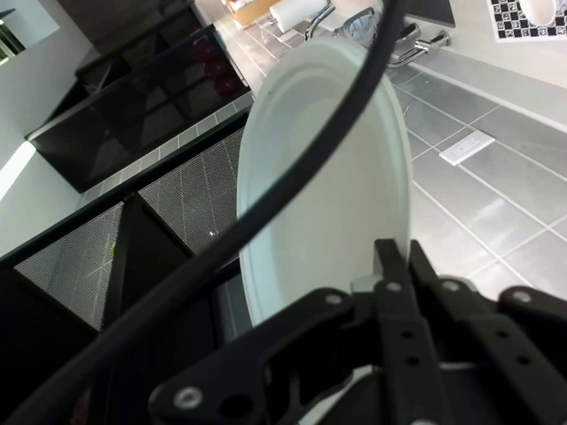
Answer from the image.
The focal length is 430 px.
What's the distance between the plate at (348, 206) and the surface at (195, 107)?
219.6 cm
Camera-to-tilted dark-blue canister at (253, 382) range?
I don't see any tilted dark-blue canister in this image.
What's farther from the viewpoint: the surface at (449, 78) or the surface at (222, 398)?
the surface at (449, 78)
Is the surface at (511, 254) at a shallower depth than the surface at (235, 25)? Answer yes or no.
yes
